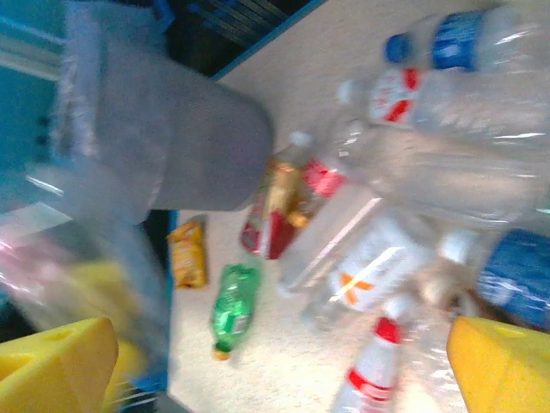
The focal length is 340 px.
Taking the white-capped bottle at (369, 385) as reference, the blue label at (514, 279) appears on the right side in the photo.
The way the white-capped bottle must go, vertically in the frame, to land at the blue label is up.
